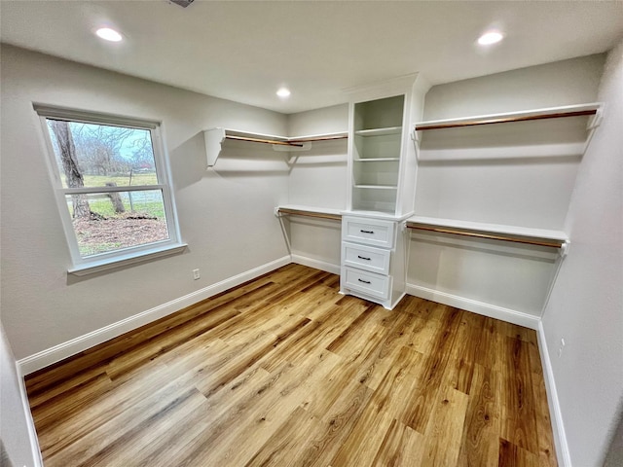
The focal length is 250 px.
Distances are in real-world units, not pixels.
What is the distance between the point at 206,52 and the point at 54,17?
77cm

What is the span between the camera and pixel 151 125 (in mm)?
2416

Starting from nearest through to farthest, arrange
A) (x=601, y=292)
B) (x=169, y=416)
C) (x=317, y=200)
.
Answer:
(x=601, y=292) < (x=169, y=416) < (x=317, y=200)

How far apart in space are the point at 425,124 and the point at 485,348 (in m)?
2.08

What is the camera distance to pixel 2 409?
2.80 ft

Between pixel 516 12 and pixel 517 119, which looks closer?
pixel 516 12

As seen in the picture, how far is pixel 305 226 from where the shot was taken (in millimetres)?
3941

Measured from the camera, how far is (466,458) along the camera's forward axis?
135 centimetres

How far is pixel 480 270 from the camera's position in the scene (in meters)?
2.60

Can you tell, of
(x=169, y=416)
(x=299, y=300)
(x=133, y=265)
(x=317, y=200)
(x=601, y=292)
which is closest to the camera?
(x=601, y=292)

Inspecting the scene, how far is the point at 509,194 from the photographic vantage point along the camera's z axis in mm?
2338

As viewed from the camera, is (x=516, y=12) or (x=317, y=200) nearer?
(x=516, y=12)

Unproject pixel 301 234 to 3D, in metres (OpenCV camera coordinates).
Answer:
(-0.16, 0.02, 4.02)

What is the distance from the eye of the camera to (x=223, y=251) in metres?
3.15

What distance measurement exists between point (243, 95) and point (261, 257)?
2066 mm

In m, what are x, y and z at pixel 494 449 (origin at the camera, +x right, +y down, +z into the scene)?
(1.01, 1.20, 1.39)

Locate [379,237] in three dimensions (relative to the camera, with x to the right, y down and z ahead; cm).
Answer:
(73, 5, 271)

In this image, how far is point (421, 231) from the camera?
289 cm

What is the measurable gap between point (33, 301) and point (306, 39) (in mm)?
2701

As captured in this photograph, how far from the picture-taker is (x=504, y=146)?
90.7 inches

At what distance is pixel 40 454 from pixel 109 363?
71cm

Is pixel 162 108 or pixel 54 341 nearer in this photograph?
pixel 54 341

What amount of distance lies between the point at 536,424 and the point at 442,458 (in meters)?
0.69
